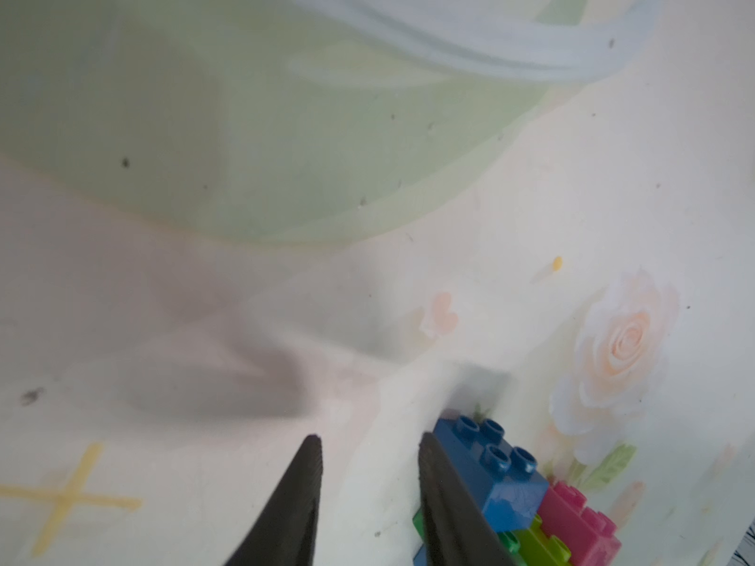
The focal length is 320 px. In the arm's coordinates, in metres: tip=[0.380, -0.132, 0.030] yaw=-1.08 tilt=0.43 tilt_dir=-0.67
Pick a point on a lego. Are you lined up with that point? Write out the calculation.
Lego: pixel (507, 486)
Going straight down, the gripper lands at: (351, 408)
Gap right in the picture ≈ 0.047 m
Gap up in the picture ≈ -0.024 m
Picture right, in the arm's axes = (cos(yaw), sin(yaw)) = (cos(-1.08), sin(-1.08)) = (0.471, -0.882)
Picture up, in the arm's axes = (-sin(yaw), cos(yaw)) = (0.882, 0.471)
Move = gap right × picture right + gap up × picture up = 0.047 × (0.471, -0.882) + (-0.024) × (0.882, 0.471) = (0.001, -0.053) m
Target = tip + move = (0.380, -0.132) + (0.001, -0.053) = (0.381, -0.185) m
Distance to move = √(0.001² + (-0.053)²) = 0.053 m
Lined up (within 0.02 m)? 0.053 ≥ 0.02, so no
